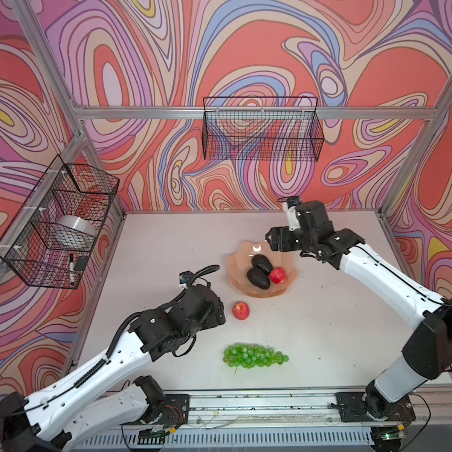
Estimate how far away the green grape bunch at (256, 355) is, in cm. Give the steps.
Opposite edges: (224, 355), (287, 355)
Actual span: about 19.5 cm
Apparent span = 287 - 224 = 63 px
Focal length: about 280 px
Depth = focal length * actual span / apparent span = 280 * 19.5 / 63 = 86.7 cm
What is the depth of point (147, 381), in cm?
67.2
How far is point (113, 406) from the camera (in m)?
0.565
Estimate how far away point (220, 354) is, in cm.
83.8
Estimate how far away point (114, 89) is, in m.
0.876
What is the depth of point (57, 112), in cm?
85.3
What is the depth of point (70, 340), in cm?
90.9
